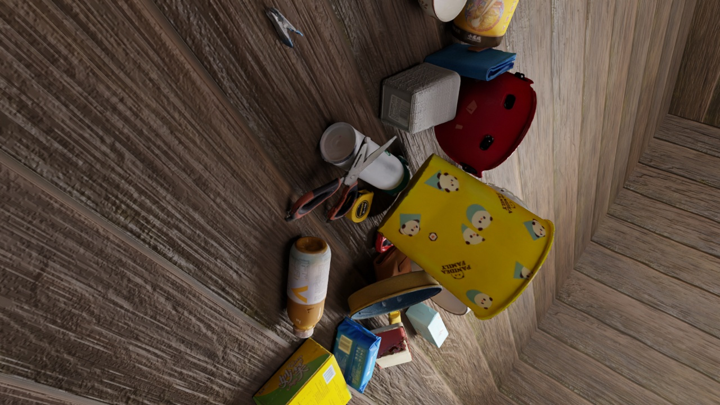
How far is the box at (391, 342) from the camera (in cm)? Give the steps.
Opposite edges: (385, 326), (395, 365)
Physical size ≈ 9.3 cm
Apparent size = √((395 − 385)² + (365 − 326)²) = 40 px
Focal length ≈ 520 px
Depth = focal length × physical size / apparent size = 520 × 9.3 / 40 = 120.9 cm
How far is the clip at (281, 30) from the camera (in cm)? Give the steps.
Opposite edges: (271, 7), (302, 35)
Physical size ≈ 5.2 cm
Apparent size = √((302 − 271)² + (35 − 7)²) = 42 px
Depth = focal length × physical size / apparent size = 520 × 5.2 / 42 = 64.4 cm
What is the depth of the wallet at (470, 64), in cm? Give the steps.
Opposite edges: (428, 55), (512, 68)
Physical size ≈ 15.3 cm
Apparent size = √((512 − 428)² + (68 − 55)²) = 85 px
Depth = focal length × physical size / apparent size = 520 × 15.3 / 85 = 93.6 cm
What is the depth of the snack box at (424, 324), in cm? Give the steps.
Opposite edges: (407, 308), (447, 336)
Physical size ≈ 13.0 cm
Apparent size = √((447 − 407)² + (336 − 308)²) = 49 px
Depth = focal length × physical size / apparent size = 520 × 13.0 / 49 = 138.0 cm
